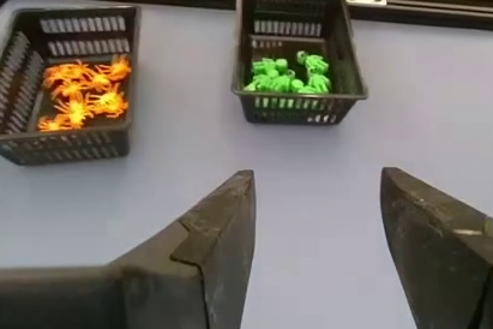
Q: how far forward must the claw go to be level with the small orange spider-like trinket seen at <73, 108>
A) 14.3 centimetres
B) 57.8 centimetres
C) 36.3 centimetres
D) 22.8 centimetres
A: D
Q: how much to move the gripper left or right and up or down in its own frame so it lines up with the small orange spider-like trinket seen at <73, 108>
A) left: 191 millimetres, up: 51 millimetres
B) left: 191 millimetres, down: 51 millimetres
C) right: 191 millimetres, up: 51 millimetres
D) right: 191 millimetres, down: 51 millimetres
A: B
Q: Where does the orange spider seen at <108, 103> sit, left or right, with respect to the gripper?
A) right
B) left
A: B
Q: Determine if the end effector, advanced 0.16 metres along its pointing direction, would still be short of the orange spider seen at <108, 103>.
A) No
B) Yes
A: B
